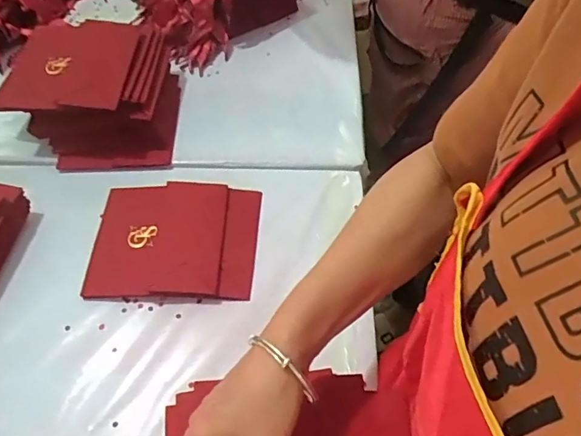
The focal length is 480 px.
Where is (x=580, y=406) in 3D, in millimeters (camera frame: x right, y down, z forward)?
(87, 57, 144)

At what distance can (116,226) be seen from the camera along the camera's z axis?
1.738ft

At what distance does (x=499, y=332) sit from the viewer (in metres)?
0.175

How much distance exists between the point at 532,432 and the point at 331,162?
0.461 m

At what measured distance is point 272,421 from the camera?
0.280m

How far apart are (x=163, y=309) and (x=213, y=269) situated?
6.5 centimetres

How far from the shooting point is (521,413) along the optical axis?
164 millimetres

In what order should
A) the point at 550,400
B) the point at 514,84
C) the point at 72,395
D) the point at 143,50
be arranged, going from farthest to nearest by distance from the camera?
the point at 143,50 > the point at 72,395 > the point at 514,84 > the point at 550,400

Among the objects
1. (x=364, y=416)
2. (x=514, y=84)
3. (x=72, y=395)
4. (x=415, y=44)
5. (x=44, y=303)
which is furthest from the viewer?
(x=415, y=44)

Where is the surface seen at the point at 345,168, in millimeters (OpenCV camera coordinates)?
(68, -61, 595)

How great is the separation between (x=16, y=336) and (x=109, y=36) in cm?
40.0

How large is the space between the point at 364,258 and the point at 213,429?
0.143 metres

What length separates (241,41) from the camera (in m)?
0.720

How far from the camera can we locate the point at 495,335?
177 mm

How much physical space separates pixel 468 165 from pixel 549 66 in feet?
0.362

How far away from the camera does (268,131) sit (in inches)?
23.87

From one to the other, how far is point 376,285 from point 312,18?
1.886 ft

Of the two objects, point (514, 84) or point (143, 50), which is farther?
point (143, 50)

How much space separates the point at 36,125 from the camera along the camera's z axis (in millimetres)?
568

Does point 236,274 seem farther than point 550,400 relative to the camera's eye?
Yes

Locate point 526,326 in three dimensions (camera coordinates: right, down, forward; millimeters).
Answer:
(81, 38, 166)

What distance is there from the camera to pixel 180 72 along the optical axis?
2.254ft

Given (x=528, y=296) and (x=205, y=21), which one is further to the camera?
(x=205, y=21)
